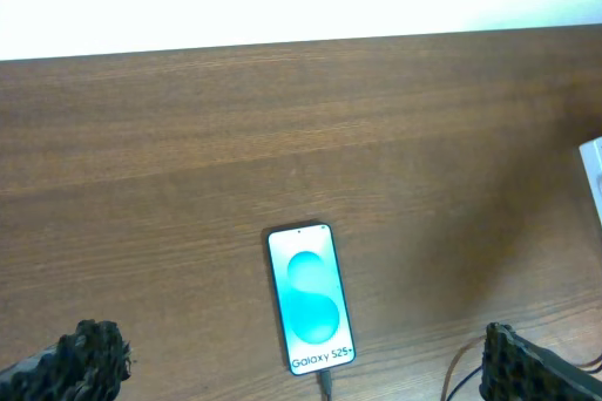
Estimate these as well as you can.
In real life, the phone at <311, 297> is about 16 cm long.
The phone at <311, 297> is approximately 7 cm in width.
